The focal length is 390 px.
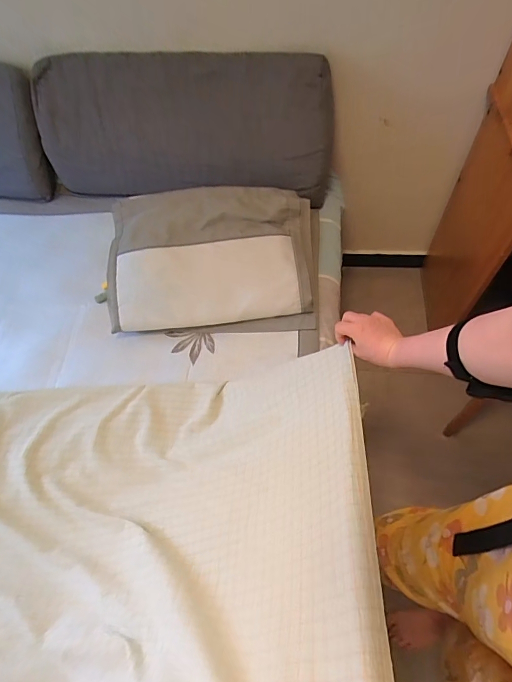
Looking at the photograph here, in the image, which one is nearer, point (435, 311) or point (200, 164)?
point (200, 164)

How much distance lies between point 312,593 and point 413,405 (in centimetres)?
105.8

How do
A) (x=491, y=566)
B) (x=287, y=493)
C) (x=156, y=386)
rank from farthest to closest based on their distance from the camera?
(x=156, y=386) > (x=287, y=493) > (x=491, y=566)

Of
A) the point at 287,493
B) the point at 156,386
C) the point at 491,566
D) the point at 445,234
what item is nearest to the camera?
the point at 491,566

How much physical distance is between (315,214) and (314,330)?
1.301ft

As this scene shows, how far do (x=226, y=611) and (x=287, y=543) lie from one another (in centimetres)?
12.9

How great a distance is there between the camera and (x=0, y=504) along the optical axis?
794 millimetres

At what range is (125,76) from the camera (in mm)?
1115

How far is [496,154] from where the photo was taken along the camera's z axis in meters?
1.040

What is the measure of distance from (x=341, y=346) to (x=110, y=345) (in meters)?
0.606

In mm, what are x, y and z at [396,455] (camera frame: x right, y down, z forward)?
(485, 395, 1342)

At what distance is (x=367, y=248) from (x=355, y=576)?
1491mm

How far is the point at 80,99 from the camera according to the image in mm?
1147

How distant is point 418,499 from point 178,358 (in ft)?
2.986

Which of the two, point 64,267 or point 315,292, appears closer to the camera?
point 315,292

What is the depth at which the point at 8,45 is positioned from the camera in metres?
1.129

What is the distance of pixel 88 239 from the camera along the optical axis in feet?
3.823

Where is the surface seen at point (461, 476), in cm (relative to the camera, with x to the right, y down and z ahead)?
(68.0, 44.9, 128.8)

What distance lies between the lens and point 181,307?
3.309ft

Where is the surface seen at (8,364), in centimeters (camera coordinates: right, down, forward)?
(-65.0, 6.3, 102.0)

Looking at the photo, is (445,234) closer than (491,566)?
No

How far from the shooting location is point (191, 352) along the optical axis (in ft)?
3.301

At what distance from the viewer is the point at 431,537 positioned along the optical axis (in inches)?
25.47
